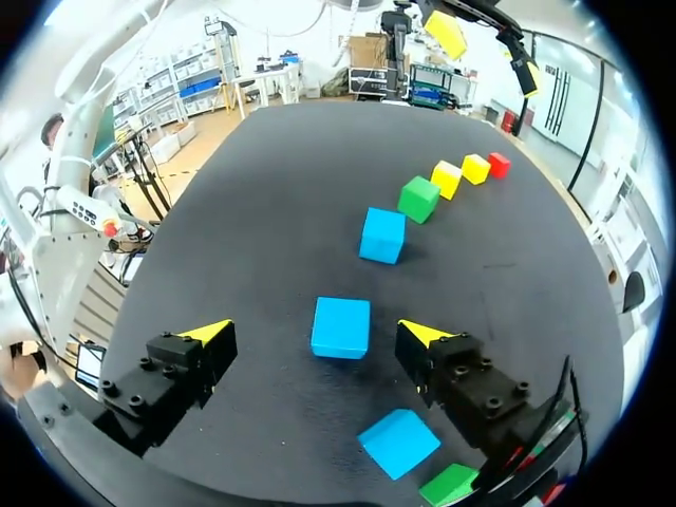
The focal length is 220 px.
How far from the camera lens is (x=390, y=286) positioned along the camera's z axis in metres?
0.16

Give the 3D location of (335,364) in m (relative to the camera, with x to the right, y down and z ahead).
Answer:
(0.008, 0.076, 0.126)

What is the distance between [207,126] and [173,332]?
362.8cm

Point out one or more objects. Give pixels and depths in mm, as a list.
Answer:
- small blue cube (342, 327): 113 mm

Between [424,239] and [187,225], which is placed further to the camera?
[187,225]

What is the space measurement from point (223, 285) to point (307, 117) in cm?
37.3

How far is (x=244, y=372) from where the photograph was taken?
0.403ft

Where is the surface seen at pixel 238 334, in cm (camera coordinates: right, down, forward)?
(-5.9, 6.3, 14.0)

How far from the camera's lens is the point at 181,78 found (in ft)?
8.82

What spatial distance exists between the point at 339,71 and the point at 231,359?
4.23m

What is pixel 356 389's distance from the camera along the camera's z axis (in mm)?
115

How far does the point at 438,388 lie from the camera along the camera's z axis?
0.185ft

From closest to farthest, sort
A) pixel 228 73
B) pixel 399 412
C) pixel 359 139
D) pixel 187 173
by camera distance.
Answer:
pixel 399 412
pixel 359 139
pixel 187 173
pixel 228 73

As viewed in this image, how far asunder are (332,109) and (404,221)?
39.2cm

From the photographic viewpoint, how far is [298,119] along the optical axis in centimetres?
39.3

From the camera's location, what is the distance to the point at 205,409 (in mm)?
103

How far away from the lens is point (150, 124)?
3.13m

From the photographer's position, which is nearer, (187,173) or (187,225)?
(187,225)
